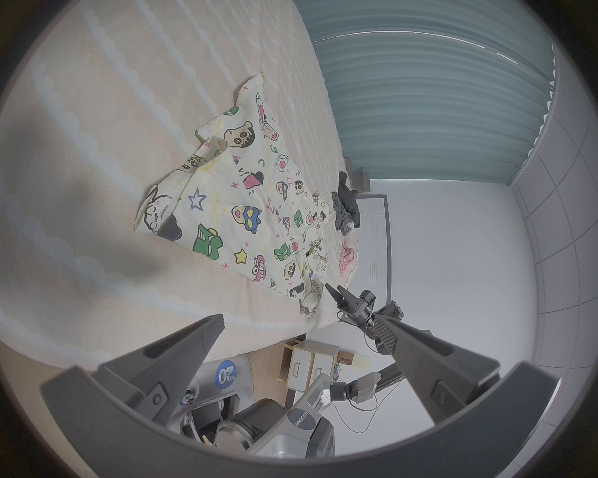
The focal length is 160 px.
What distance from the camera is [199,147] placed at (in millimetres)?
162

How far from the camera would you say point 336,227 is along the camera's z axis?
39.64 inches

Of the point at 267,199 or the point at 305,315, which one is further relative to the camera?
the point at 305,315

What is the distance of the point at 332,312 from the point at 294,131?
38.76 inches

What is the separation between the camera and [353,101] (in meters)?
1.143

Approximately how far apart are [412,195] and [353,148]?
0.936 metres

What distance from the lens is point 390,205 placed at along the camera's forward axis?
176.2 cm

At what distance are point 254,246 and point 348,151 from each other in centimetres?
191.8

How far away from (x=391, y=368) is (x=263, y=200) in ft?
1.865

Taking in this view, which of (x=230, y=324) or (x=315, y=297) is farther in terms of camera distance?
(x=315, y=297)

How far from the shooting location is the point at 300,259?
41.5 centimetres

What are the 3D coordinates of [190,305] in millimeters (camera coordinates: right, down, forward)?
(-124, 76, 155)

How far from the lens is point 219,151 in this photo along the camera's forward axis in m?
0.157

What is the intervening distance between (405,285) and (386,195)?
3.589 feet

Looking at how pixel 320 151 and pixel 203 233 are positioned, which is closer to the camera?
pixel 203 233

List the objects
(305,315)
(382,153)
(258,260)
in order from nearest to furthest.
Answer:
(258,260), (305,315), (382,153)

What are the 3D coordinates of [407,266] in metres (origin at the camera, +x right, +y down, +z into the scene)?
(1.118, 0.284, 1.464)

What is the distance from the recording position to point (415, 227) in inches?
61.95

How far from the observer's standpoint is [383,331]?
0.269 feet

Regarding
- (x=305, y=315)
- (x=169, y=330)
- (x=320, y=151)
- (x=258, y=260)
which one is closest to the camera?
(x=169, y=330)

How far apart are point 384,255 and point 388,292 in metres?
0.386

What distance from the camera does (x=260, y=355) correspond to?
0.974 meters

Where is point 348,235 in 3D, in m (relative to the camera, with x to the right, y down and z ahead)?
(0.366, -0.026, 1.159)
